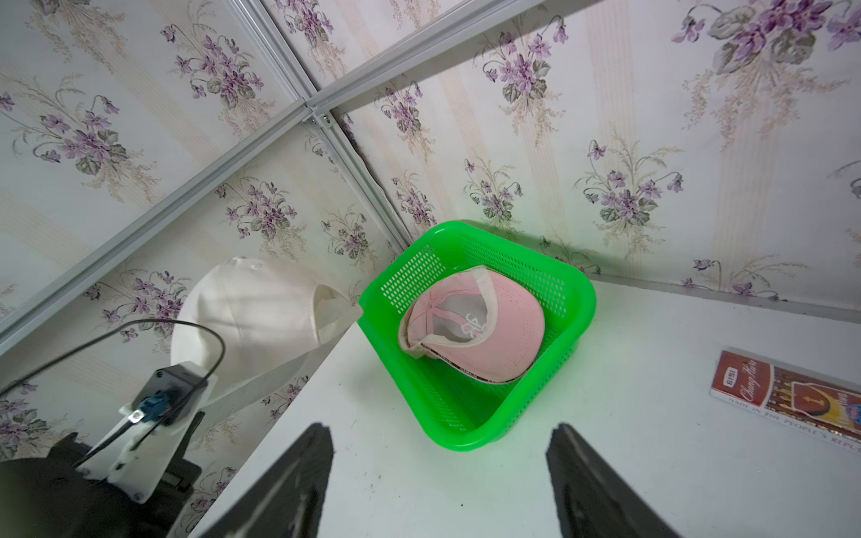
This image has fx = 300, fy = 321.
### In a mirrored copy of this image, which would be further right, the pink cap at (485, 326) or the red pack? Return JSON.
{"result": "the pink cap"}

### Would it be accurate to say the pink cap at (485, 326) is farther from the camera than the red pack? Return JSON.
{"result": "yes"}

### Of the red pack or the pink cap at (485, 326), which would a right-moving sweep hit last? Return JSON.
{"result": "the red pack"}

